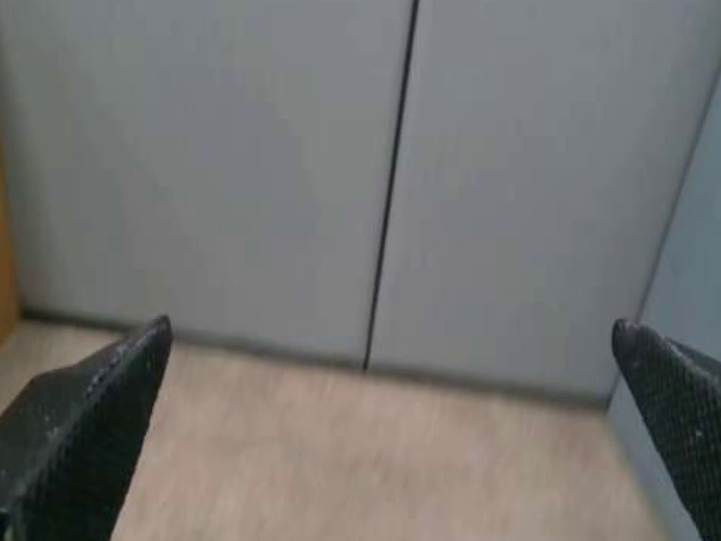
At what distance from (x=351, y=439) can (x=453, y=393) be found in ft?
0.675

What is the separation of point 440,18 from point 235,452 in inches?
19.16

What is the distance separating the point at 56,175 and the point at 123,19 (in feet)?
0.661

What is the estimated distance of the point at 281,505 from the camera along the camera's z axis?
1.937 feet

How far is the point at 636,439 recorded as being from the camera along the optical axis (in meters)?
0.741

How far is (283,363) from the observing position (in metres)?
0.802

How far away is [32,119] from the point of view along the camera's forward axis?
0.684 metres

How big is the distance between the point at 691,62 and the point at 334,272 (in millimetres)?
513

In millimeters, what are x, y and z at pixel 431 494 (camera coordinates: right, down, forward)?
(91, 216, 643)

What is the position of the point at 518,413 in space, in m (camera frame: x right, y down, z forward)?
(0.252, 0.172, 0.809)

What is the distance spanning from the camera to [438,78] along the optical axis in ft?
2.213

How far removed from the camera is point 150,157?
27.78 inches

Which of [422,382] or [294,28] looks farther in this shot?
[422,382]

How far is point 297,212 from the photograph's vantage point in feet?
2.414

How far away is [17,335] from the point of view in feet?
2.445

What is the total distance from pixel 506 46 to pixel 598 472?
18.37 inches

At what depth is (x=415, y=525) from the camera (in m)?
0.599

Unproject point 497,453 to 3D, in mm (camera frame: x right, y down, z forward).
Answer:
(197, 199, 725)

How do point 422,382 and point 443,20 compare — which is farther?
point 422,382

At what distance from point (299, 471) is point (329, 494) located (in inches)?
1.83
